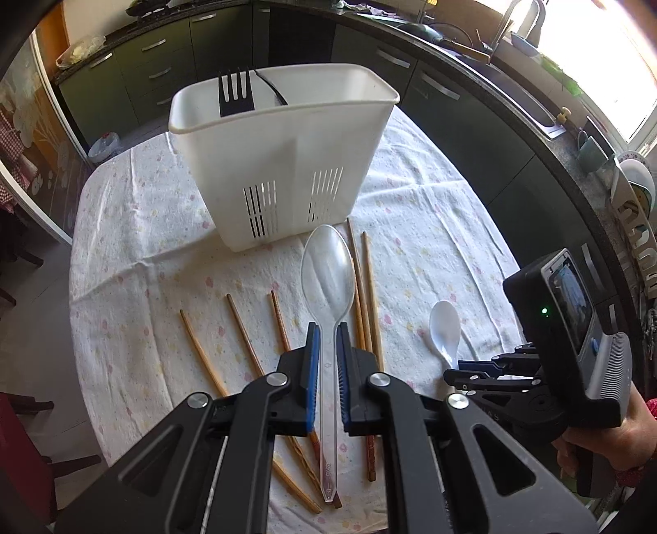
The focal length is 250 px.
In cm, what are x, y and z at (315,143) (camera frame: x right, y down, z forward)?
(-0.7, -8.1, 15.0)

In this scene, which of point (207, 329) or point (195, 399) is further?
point (207, 329)

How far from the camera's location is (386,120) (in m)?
0.149

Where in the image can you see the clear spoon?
(329, 275)

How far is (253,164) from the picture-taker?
147 mm

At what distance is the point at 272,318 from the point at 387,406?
7.00 inches

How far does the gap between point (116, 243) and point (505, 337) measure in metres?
0.501

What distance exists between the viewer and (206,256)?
243 millimetres

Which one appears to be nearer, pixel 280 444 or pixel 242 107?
pixel 242 107

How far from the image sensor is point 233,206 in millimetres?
179

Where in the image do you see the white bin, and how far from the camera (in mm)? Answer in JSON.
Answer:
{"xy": [283, 164], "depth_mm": 159}

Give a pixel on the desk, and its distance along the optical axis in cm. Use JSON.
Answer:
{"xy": [136, 255], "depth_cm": 23.0}

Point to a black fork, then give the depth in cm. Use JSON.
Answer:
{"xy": [235, 95], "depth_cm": 14.1}

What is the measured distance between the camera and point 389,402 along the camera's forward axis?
0.065 m

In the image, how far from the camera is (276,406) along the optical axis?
68mm

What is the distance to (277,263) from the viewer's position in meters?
0.250

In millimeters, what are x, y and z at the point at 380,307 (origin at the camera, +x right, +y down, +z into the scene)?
(54, 38, 247)

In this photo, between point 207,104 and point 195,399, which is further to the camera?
point 207,104

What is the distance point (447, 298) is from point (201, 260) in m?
0.270

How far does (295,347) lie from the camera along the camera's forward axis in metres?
0.222

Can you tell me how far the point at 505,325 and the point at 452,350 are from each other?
0.096 metres
